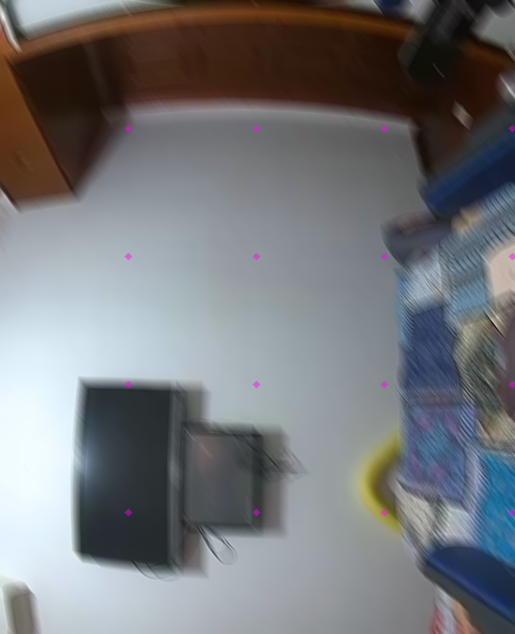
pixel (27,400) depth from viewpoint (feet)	5.2
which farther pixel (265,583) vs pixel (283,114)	pixel (283,114)
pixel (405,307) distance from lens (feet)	2.9
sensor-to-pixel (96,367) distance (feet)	5.3
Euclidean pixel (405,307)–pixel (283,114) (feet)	6.1
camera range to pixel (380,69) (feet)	6.0
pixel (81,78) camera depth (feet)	5.8
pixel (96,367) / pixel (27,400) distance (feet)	1.3
